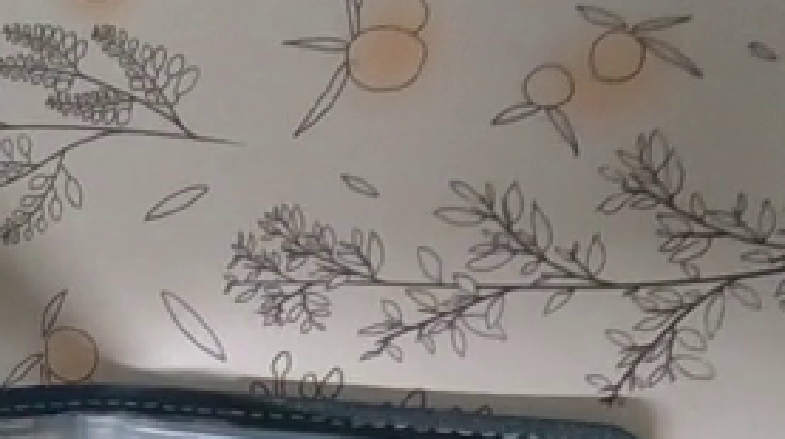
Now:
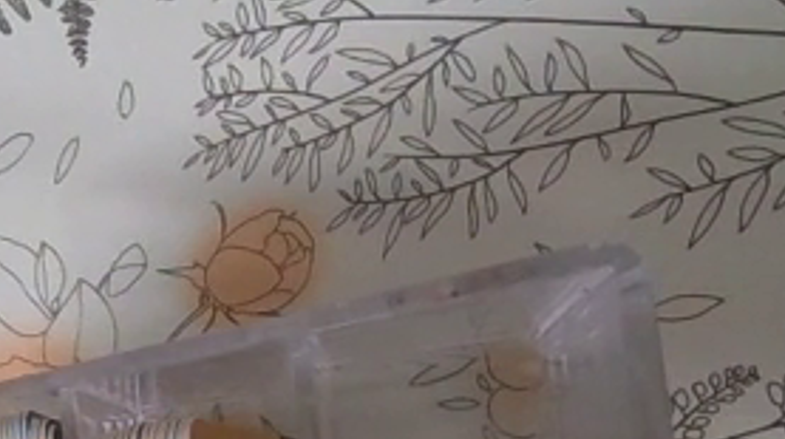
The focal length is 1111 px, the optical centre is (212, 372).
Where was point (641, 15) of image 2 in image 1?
out of view
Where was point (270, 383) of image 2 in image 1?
out of view
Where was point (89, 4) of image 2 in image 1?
out of view
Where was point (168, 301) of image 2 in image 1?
out of view
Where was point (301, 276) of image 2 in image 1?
out of view
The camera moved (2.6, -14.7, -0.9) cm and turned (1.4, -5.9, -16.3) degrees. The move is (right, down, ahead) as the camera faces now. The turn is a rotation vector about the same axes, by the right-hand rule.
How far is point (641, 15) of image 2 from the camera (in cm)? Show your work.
Same point in image 1: out of view, so can't triangulate
Depth by eye ≈ 15.1 cm
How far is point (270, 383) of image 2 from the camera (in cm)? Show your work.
Same point in image 1: out of view, so can't triangulate
Depth by eye ≈ 17.4 cm
